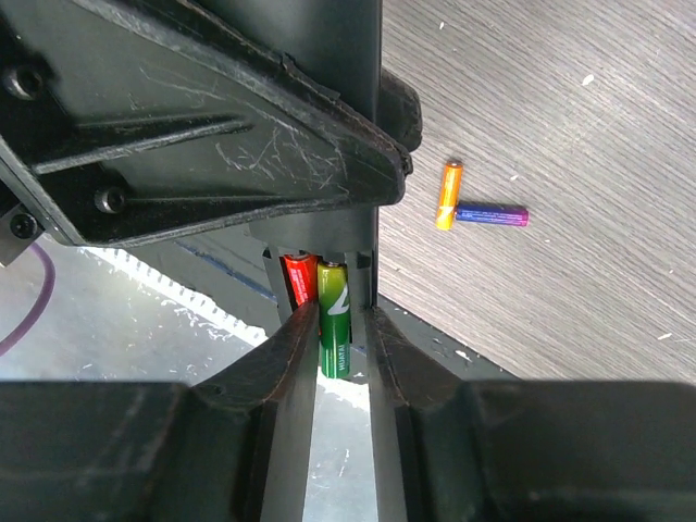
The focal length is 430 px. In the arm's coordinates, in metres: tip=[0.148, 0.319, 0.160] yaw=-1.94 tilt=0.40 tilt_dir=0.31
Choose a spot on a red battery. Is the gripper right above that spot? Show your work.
Red battery: at (300, 266)
Going straight down, the gripper lands at: (341, 312)
Error right in the image ≈ -0.011 m
Error up in the image ≈ 0.023 m
Image right, in the arm's axes = (cos(yaw), sin(yaw)) = (cos(-1.94), sin(-1.94)) = (-0.361, -0.933)
Image up, in the arm's axes = (-sin(yaw), cos(yaw)) = (0.933, -0.361)
Move = error right · image right + error up · image up = -0.011 · (-0.361, -0.933) + 0.023 · (0.933, -0.361) = (0.025, 0.002) m
New position = tip + move = (0.148, 0.319) + (0.025, 0.002) = (0.173, 0.321) m
Length of the move = √(0.025² + 0.002²) = 0.025 m
Lined up (within 0.02 m)? 0.025 ≥ 0.02, so no
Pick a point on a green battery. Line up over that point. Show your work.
Green battery: at (332, 280)
Going straight down, the gripper lands at: (341, 312)
Error right in the image ≈ -0.002 m
Error up in the image ≈ 0.019 m
Image right, in the arm's axes = (cos(yaw), sin(yaw)) = (cos(-1.94), sin(-1.94)) = (-0.361, -0.933)
Image up, in the arm's axes = (-sin(yaw), cos(yaw)) = (0.933, -0.361)
Move = error right · image right + error up · image up = -0.002 · (-0.361, -0.933) + 0.019 · (0.933, -0.361) = (0.018, -0.005) m
New position = tip + move = (0.148, 0.319) + (0.018, -0.005) = (0.166, 0.314) m
Length of the move = √(0.018² + (-0.005)²) = 0.019 m
Lined up before moving (within 0.02 m)? 0.019 < 0.02, so yes
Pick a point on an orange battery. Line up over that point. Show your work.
Orange battery: at (452, 169)
Going straight down, the gripper lands at: (341, 312)
Error right in the image ≈ 0.029 m
Error up in the image ≈ 0.008 m
Image right, in the arm's axes = (cos(yaw), sin(yaw)) = (cos(-1.94), sin(-1.94)) = (-0.361, -0.933)
Image up, in the arm's axes = (-sin(yaw), cos(yaw)) = (0.933, -0.361)
Move = error right · image right + error up · image up = 0.029 · (-0.361, -0.933) + 0.008 · (0.933, -0.361) = (-0.003, -0.030) m
New position = tip + move = (0.148, 0.319) + (-0.003, -0.030) = (0.145, 0.289) m
Length of the move = √((-0.003)² + (-0.030)²) = 0.030 m
Lined up before moving (within 0.02 m)? 0.030 ≥ 0.02, so no
